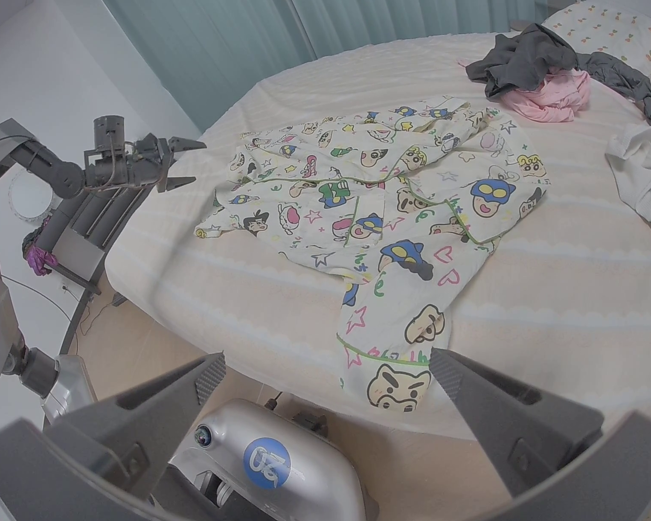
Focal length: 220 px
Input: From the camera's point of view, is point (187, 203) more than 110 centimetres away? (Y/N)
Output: N
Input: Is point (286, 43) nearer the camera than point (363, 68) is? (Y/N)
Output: N
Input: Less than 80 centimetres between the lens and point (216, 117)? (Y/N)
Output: N
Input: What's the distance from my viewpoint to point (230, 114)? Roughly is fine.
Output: around 90 centimetres
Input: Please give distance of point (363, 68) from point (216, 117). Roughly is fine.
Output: around 196 centimetres
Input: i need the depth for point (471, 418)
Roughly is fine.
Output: around 6 centimetres
